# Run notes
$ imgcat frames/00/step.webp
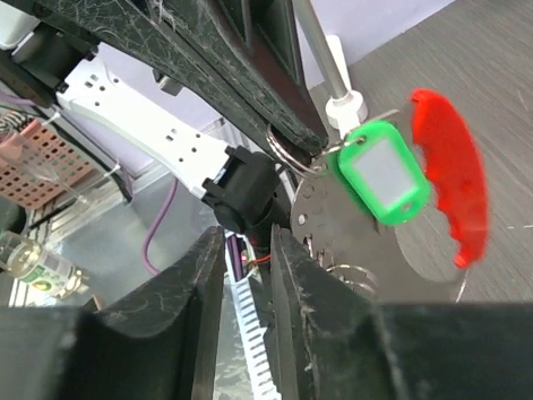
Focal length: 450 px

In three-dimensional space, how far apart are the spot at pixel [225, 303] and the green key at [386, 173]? Around 0.461 m, point to point.
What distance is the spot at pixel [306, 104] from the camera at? Roughly 0.146 m.
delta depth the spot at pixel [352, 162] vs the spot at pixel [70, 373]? Around 0.112 m, I think.
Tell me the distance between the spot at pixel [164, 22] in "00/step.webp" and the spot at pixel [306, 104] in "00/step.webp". 0.052 m or so.
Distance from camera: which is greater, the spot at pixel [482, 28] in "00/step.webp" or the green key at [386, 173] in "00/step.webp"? The spot at pixel [482, 28] in "00/step.webp", it's more distant.
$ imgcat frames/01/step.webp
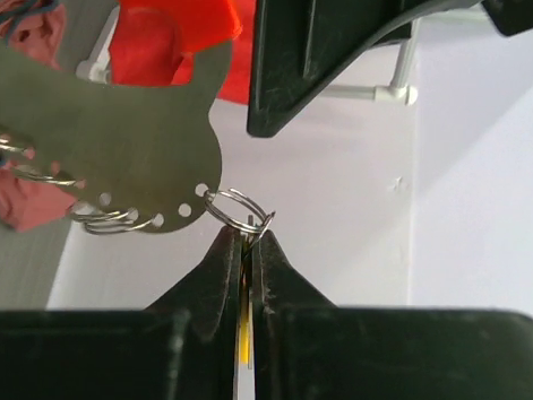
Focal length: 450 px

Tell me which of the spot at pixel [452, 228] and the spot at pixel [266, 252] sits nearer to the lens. The spot at pixel [266, 252] is closer to the camera.
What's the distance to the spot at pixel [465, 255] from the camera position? The spot at pixel [465, 255] sits about 0.720 m away.
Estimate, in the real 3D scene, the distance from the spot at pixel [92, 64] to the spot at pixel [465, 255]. Roughly 0.699 m in a straight line.
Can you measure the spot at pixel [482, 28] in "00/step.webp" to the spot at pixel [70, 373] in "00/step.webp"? It comes to 0.731 m.
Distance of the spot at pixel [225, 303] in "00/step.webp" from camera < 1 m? Yes.
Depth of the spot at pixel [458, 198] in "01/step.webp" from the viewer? Maybe 0.752 m.
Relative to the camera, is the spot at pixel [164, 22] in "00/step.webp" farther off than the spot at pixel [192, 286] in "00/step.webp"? Yes.
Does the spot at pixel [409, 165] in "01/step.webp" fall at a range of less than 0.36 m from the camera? No.
